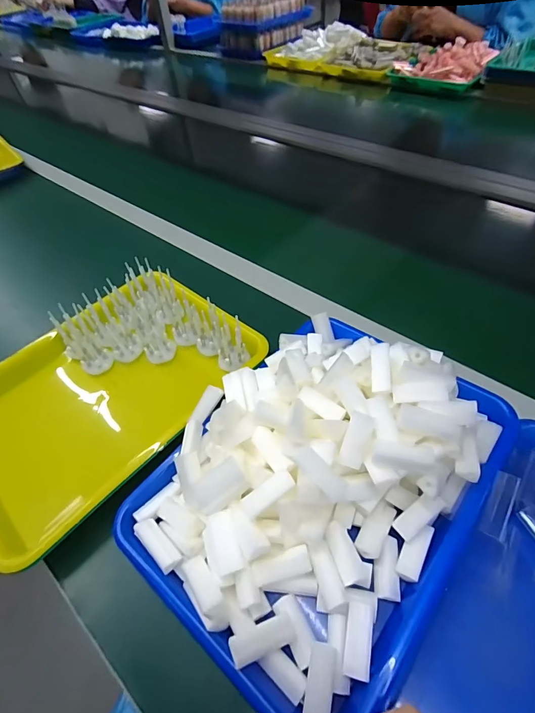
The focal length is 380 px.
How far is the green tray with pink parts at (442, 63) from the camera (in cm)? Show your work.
Opposite edges: (389, 84), (498, 52)
True size ≈ 31.6 cm
Size in the image = √((498 − 389)² + (84 − 52)²) = 114 px
Distance from the camera = focal length × true size ÷ size in the image = 380 × 31.6 ÷ 114 = 105.3 cm
